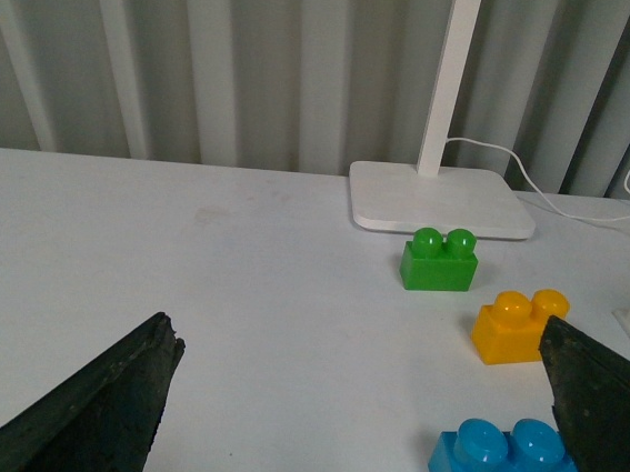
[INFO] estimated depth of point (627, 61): 569 mm
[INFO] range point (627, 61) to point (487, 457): 571 mm
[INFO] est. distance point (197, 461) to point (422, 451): 145 mm
